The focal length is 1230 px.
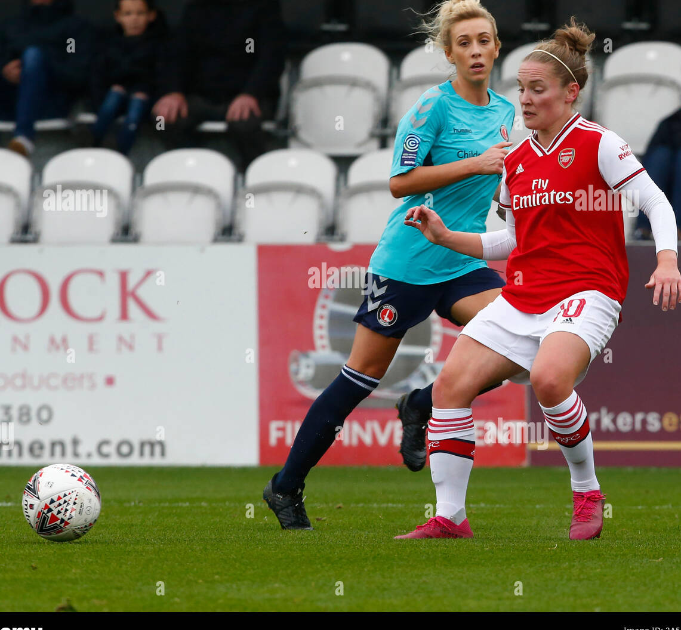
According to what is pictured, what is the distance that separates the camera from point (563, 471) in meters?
9.06

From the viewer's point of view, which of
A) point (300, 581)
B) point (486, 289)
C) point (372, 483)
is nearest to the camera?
point (300, 581)

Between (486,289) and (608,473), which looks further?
(608,473)

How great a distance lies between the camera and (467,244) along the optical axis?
5.12m

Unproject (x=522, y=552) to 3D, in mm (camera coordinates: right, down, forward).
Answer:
(678, 884, 4585)

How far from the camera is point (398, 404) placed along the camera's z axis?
5.89 meters

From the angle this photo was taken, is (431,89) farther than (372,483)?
No

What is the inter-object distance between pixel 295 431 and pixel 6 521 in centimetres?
349

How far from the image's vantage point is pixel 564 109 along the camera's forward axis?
15.9 ft

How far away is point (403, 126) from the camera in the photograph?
17.4 ft

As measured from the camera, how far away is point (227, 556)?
4538mm

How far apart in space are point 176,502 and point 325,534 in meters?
2.01

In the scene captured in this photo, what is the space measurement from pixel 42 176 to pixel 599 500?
290 inches

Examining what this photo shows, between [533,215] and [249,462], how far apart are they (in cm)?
492

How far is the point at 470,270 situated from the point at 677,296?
1.33 m

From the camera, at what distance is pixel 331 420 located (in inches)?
211

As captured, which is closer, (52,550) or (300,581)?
(300,581)

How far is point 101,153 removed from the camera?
10.8 meters

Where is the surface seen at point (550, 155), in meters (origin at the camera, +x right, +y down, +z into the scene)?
(0.82, -0.62, 4.80)

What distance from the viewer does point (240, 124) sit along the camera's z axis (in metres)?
11.0

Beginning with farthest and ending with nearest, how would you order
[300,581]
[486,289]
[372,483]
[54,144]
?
[54,144], [372,483], [486,289], [300,581]
